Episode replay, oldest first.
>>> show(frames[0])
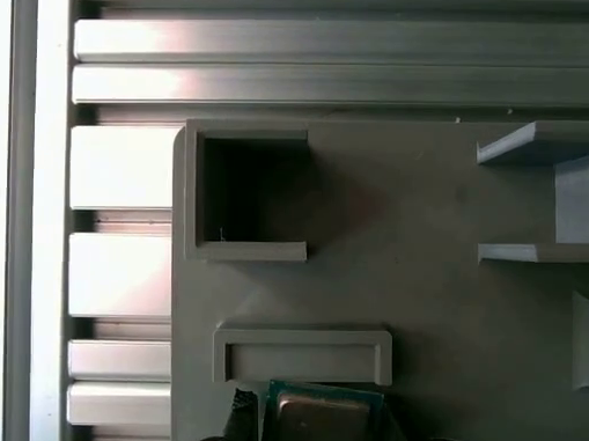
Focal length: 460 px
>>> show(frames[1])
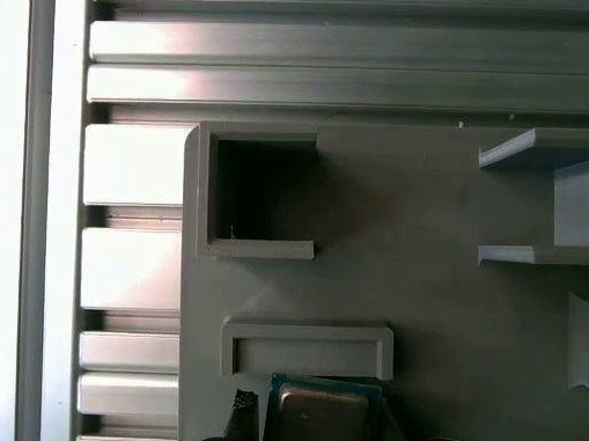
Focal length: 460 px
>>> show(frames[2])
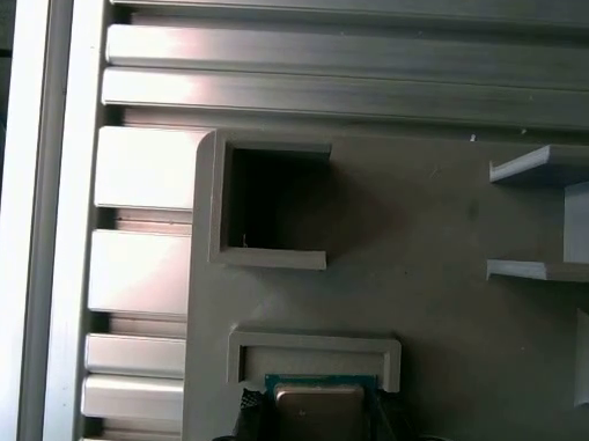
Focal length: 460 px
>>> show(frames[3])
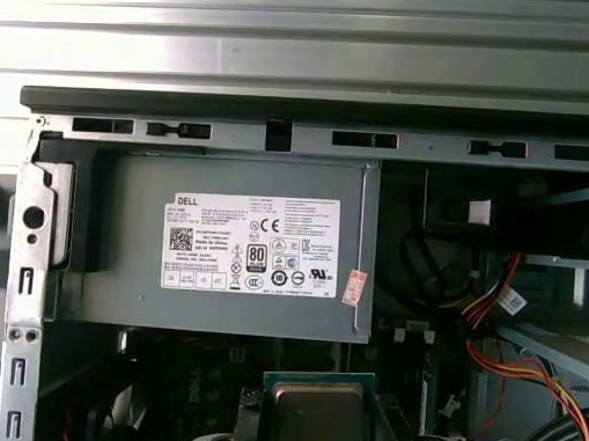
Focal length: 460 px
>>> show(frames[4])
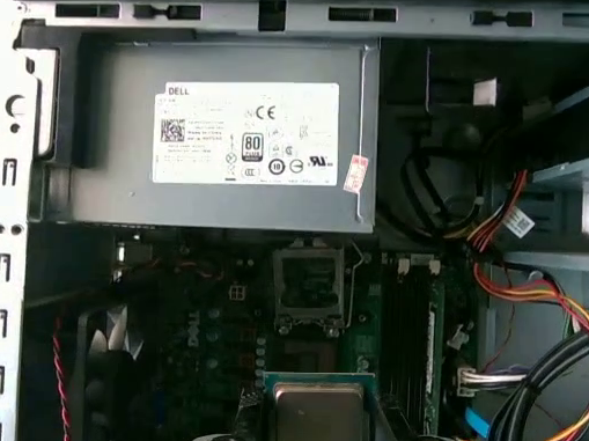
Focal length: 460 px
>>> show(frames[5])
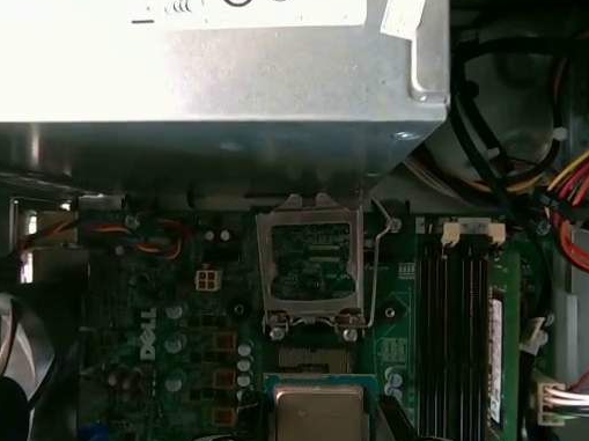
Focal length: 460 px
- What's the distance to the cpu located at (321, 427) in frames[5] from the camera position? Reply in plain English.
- Roughly 14.9 cm.
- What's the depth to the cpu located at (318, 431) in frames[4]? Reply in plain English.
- 14.9 cm.
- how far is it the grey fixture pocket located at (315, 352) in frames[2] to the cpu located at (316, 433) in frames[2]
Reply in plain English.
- Straight line: 2.6 cm.
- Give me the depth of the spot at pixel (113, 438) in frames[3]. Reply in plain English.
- Estimated at 23.9 cm.
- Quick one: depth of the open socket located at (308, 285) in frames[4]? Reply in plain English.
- The depth is 33.1 cm.
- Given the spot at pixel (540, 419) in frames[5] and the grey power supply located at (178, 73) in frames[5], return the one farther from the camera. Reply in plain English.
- The spot at pixel (540, 419) in frames[5] is further.
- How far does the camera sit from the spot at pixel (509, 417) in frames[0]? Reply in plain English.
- The spot at pixel (509, 417) in frames[0] sits about 15.9 cm away.
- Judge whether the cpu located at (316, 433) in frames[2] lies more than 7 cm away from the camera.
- Yes.
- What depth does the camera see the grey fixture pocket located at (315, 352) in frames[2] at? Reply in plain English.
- The depth is 15.5 cm.
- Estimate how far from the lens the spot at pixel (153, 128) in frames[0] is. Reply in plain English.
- Close to 17.3 cm.
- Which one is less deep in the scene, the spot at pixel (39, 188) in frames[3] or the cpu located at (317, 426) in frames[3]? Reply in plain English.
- The closer one is the cpu located at (317, 426) in frames[3].
